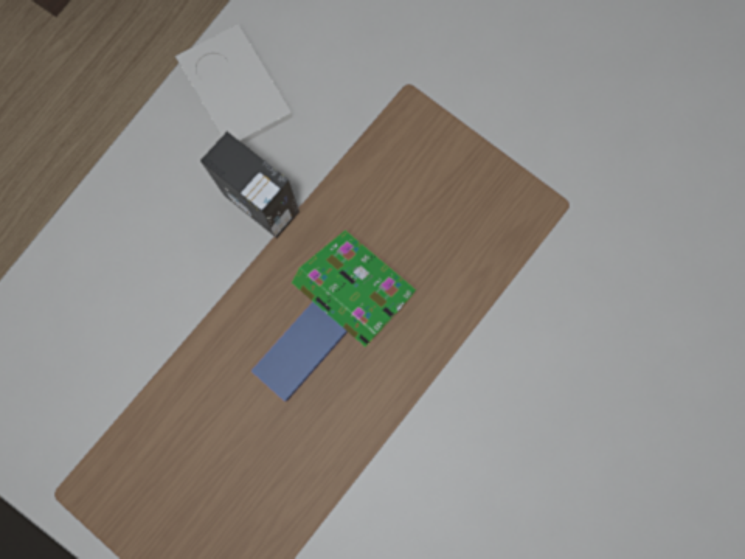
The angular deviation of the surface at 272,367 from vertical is 90°.
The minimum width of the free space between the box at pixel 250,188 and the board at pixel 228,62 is 1.1 in.
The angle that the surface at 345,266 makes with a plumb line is 56°.
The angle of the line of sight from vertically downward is 11°.
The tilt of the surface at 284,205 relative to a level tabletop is 90°.
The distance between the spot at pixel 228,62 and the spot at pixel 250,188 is 8.0 in.
